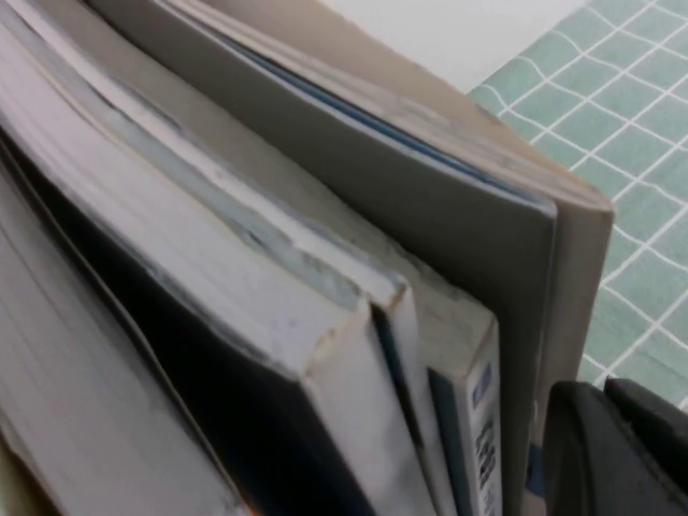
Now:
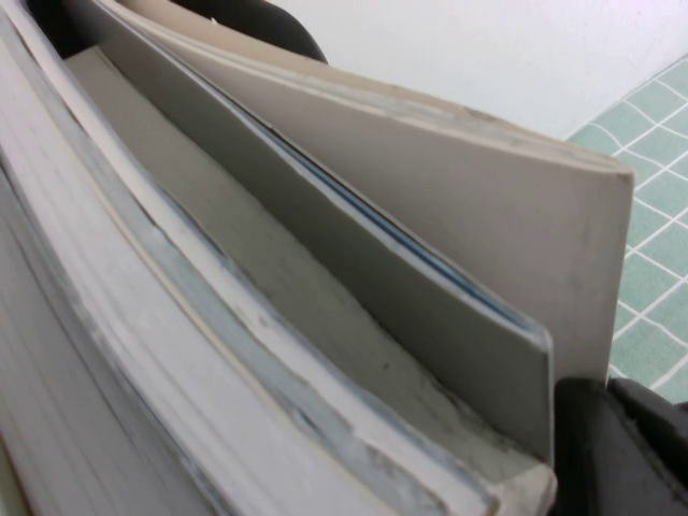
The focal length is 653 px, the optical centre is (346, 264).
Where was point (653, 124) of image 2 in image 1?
[614, 24]
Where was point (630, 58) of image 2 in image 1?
out of view
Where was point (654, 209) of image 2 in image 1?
[613, 111]
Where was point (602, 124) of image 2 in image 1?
[564, 27]
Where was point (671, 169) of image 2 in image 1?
[631, 70]
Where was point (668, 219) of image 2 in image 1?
[626, 121]
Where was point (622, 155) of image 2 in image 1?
[583, 58]
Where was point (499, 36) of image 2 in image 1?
out of view
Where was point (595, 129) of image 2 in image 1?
[556, 33]
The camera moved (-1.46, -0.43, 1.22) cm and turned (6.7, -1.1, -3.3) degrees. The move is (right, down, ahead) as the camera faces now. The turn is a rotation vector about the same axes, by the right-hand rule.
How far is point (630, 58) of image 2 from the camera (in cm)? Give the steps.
In image 1: out of view, so can't triangulate
Depth by eye ≈ 57.0 cm
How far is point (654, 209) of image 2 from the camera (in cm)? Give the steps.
In image 1: (613, 111)
Lens distortion: small
Without the rotation = (613, 111) rotated by (-6.7, 1.1, 3.3) degrees = (629, 204)
Disparity in x = 629 - 654 = -25 px
Pixels from centre = 629 - 346 = 283 px
Depth = (focal length * move right - pixels from centre * move ahead) / disparity = (653 * (-1.46) - 283 * 1.22) / (-25) = (-953.38 - 345.26) / (-25) = -1298.64 / (-25) = 51.9 cm
